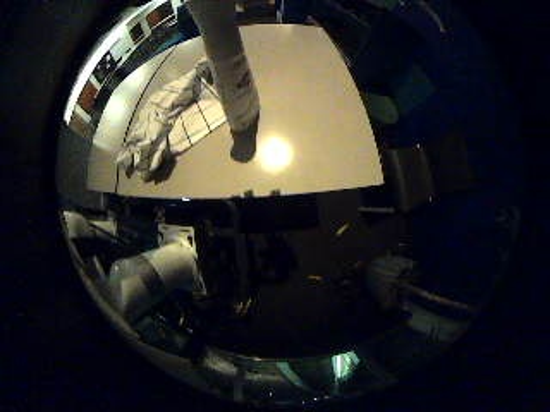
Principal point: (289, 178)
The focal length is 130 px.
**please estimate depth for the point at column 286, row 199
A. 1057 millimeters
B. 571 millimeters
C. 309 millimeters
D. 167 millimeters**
A

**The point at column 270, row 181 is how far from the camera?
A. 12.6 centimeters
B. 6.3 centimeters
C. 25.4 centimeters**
C

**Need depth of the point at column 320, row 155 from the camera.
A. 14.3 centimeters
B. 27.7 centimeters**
B

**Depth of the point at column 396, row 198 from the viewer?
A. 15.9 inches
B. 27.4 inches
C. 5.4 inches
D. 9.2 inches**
B

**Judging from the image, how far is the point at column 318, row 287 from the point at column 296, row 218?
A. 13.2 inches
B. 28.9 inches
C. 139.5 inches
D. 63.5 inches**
B

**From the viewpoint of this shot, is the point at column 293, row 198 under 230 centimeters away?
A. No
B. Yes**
B

